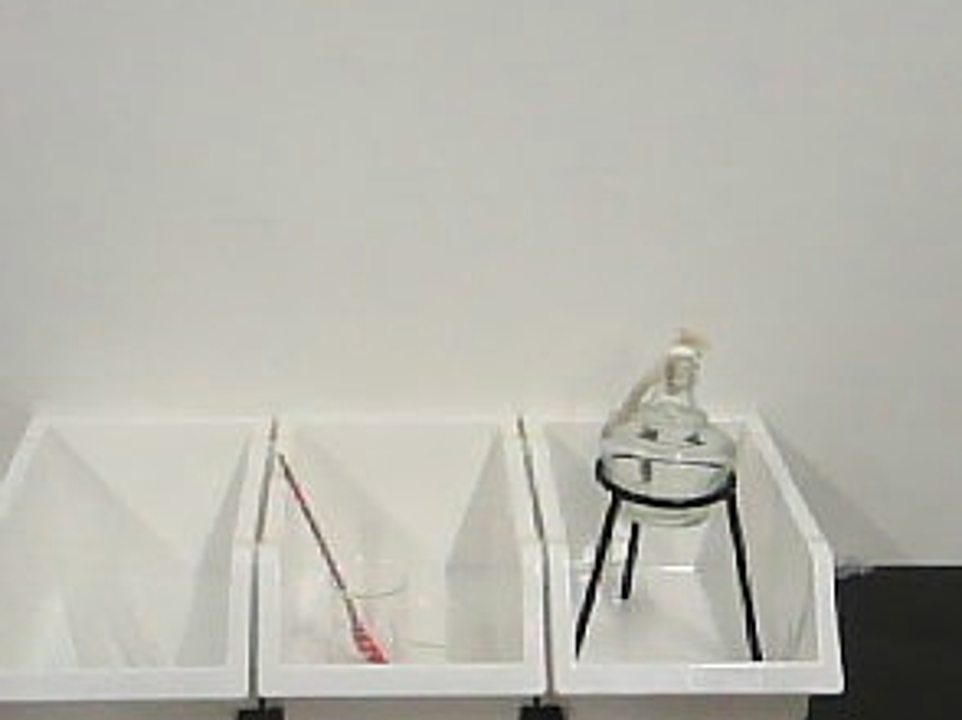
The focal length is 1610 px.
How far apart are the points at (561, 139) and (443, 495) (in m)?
0.240
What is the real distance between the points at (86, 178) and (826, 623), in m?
0.502
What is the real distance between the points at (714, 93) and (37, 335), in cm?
44.1
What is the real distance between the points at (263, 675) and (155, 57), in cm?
37.0
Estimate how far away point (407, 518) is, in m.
1.053
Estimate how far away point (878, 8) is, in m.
0.943
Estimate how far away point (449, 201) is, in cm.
98.1
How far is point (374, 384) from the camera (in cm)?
102.9
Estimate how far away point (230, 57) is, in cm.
94.4
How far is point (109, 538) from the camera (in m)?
1.054
